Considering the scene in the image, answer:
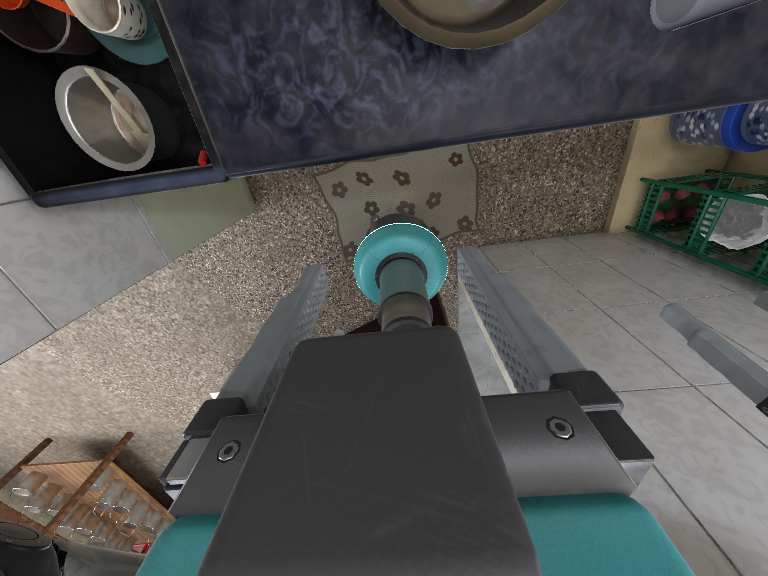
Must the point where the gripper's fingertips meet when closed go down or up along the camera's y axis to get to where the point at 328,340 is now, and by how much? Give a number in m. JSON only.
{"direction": "down", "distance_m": 0.022}

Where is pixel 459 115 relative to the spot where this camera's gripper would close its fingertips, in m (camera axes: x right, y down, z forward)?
(0.111, -0.252, 0.249)

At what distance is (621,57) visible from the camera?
381 millimetres

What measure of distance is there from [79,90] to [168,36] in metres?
0.288

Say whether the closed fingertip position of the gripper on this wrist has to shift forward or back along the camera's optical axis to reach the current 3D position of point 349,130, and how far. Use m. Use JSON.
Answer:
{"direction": "forward", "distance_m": 0.260}

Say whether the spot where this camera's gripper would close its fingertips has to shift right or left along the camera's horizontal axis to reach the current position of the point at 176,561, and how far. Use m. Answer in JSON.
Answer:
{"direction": "left", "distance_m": 0.036}

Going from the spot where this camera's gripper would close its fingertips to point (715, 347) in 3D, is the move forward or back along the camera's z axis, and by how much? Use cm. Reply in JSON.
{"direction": "forward", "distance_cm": 6.6}

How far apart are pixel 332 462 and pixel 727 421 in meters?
0.851

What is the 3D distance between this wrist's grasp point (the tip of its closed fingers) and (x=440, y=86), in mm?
374

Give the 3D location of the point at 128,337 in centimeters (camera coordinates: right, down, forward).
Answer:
(-158.3, 30.7, 168.9)

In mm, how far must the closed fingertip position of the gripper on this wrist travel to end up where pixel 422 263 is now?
823

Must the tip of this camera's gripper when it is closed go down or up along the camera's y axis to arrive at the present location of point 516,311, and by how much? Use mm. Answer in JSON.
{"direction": "down", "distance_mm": 21}

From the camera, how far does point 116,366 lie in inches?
71.43

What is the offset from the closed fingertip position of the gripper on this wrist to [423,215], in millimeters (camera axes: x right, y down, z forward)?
(183, -332, 1125)

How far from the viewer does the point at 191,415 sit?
206.6cm

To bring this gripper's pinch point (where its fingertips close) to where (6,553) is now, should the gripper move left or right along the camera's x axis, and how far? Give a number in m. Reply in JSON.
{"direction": "left", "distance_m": 0.185}

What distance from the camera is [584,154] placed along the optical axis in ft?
3.814

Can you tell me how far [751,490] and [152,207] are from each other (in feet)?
4.440

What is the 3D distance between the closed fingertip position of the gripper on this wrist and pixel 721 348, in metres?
0.297

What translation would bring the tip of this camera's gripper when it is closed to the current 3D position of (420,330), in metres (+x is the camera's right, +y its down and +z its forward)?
(0.003, 0.020, -0.119)
